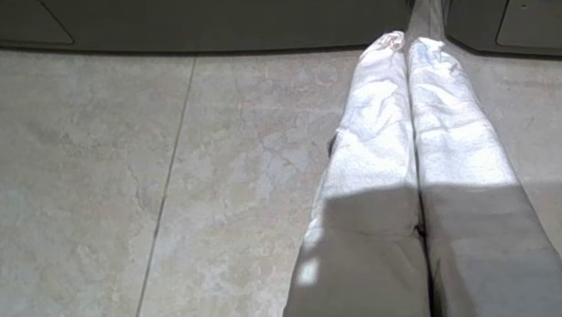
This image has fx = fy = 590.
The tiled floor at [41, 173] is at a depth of 87.4cm.
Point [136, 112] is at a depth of 88.6cm.
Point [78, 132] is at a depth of 89.0cm.
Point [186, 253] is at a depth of 79.1cm.
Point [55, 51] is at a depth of 95.3cm.
